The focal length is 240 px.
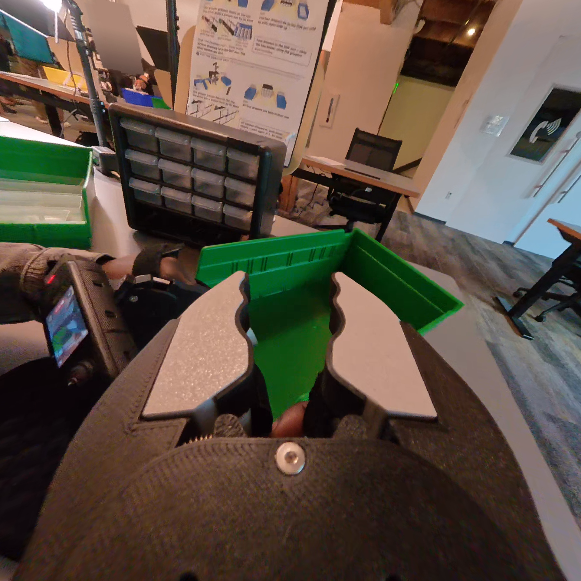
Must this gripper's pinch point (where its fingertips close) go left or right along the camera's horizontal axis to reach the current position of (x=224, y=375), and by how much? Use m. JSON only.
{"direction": "left", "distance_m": 0.019}

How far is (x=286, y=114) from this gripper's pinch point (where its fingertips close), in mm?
534

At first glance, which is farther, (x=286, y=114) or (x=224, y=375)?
(x=286, y=114)

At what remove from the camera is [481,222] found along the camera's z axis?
4054mm

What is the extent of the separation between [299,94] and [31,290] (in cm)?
56.2

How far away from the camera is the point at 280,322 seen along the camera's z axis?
360mm

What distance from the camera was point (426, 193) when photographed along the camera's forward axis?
412.3 cm

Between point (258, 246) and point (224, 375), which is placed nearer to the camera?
point (224, 375)

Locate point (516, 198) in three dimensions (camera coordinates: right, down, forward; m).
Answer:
(3.474, -1.408, 3.749)

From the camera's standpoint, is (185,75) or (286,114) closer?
(286,114)

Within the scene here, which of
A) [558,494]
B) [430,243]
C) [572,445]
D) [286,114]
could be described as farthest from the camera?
[430,243]

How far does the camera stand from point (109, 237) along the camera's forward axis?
468 mm

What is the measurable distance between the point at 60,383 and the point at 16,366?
6.6 cm

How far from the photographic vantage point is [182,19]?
398.9cm

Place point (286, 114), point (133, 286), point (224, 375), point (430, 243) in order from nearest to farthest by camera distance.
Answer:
point (224, 375)
point (133, 286)
point (286, 114)
point (430, 243)

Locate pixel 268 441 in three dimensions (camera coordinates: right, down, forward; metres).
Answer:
(-0.005, 0.033, 0.053)

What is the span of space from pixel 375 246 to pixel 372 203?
1919mm

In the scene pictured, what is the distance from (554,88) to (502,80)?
23.80 inches

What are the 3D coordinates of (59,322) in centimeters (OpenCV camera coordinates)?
(-14.3, 2.0, 15.1)

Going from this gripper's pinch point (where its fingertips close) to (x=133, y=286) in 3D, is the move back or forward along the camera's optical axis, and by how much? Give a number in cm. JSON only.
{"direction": "forward", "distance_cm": 3.7}

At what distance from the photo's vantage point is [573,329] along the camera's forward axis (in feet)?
7.102

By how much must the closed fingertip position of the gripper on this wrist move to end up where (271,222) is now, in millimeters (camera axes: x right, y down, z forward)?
(-44, -149, 418)

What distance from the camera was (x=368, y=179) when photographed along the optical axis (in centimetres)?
158.3

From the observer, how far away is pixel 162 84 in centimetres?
178.8

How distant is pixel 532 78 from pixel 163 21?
5536 mm

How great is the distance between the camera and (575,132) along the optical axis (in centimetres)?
322.4

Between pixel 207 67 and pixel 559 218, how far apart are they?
534.1 centimetres
